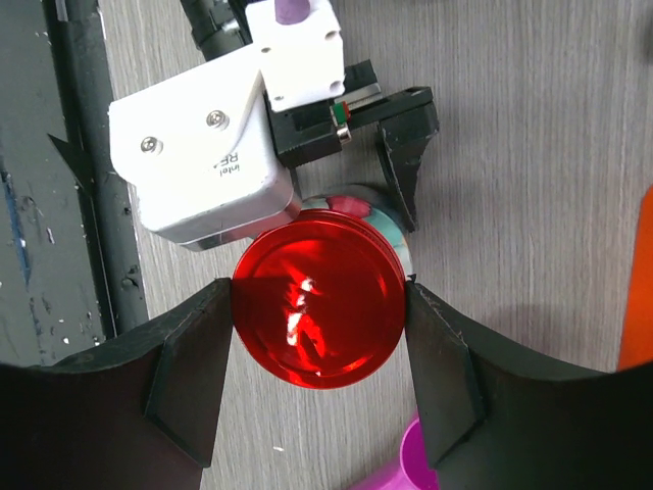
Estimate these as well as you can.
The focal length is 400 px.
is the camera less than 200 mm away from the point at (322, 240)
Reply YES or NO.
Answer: YES
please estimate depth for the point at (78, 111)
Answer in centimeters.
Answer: The point at (78, 111) sits about 30.0 cm away.
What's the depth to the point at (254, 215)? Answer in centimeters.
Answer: It's about 11.1 cm away.
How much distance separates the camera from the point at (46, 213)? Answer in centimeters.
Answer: Looks like 30.9 cm.
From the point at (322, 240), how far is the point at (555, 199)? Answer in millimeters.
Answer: About 187 mm apart.
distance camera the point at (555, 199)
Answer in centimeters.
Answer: It's 25.0 cm away.
